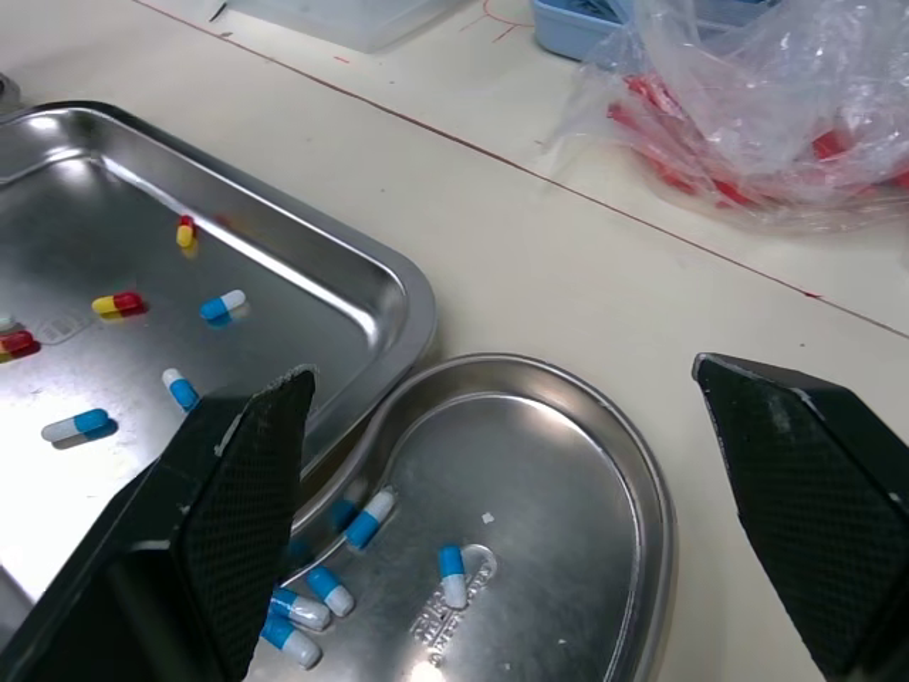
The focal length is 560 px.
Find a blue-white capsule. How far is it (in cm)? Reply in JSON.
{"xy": [374, 515], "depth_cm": 19.4}
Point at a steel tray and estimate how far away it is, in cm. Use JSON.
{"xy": [95, 183], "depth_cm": 32.4}
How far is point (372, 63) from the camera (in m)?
0.425
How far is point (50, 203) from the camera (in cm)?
31.1
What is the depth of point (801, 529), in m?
0.073
